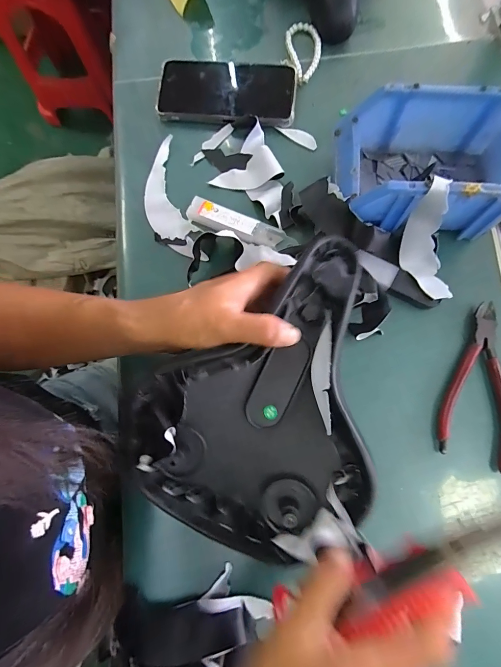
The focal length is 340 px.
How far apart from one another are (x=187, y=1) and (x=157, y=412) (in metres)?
0.559

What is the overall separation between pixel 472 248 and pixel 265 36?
0.393 m

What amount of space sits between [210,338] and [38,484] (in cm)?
12.9

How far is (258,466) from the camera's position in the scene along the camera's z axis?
264 mm

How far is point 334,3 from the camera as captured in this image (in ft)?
1.412

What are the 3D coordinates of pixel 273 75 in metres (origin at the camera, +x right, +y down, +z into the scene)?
(0.028, -0.318, 0.417)

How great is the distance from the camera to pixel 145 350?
272 millimetres

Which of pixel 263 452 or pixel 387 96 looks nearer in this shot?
pixel 263 452

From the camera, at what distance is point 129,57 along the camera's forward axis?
0.451 m

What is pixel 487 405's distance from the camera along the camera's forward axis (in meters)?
0.323

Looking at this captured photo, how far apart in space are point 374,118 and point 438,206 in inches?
4.98

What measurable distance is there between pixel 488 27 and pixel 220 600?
0.759m

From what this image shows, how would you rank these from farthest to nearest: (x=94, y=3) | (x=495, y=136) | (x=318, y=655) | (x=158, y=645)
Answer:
(x=94, y=3), (x=495, y=136), (x=158, y=645), (x=318, y=655)

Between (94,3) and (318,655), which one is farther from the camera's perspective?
(94,3)

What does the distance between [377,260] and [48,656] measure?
1.204 ft

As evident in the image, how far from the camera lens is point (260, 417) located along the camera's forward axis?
25.8cm

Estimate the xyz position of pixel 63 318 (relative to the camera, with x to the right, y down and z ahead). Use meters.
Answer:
(-0.142, -0.011, 0.259)

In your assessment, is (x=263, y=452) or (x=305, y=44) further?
(x=305, y=44)

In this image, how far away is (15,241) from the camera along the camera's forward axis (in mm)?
772

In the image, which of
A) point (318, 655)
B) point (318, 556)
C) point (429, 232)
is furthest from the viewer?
point (429, 232)

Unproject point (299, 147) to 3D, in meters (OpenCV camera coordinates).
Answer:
(0.059, -0.223, 0.406)

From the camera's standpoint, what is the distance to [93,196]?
2.802 feet

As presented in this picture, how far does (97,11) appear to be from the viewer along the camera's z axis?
3.445 ft
